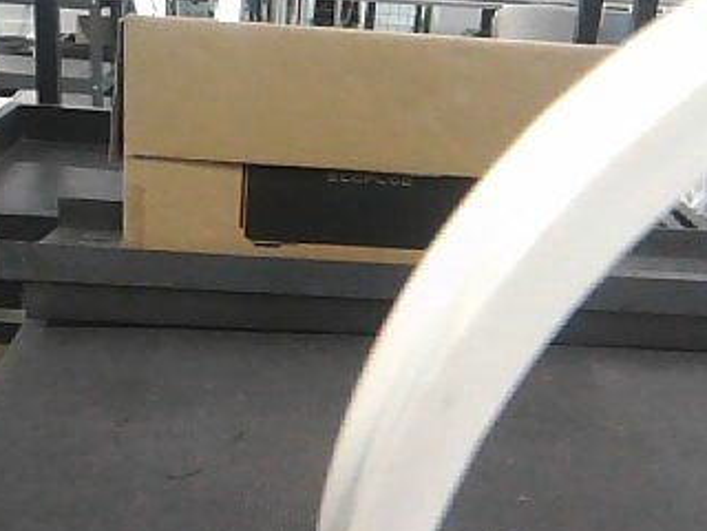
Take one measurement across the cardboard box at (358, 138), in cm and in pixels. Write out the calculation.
Physical size ~ 20.8 cm
Edges: (351, 257), (366, 31)
Apparent size = sqrt((366 - 351)**2 + (257 - 31)**2) = 226 px
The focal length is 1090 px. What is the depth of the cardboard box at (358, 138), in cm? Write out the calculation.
Depth = focal length * physical size / apparent size = 1090 * 20.8 / 226 = 100.3 cm
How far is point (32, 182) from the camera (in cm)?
160.6
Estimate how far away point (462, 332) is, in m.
0.082
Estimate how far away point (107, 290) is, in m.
1.013
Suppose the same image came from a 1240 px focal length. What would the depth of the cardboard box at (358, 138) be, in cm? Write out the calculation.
Depth = focal length * physical size / apparent size = 1240 * 20.8 / 226 = 114.1 cm
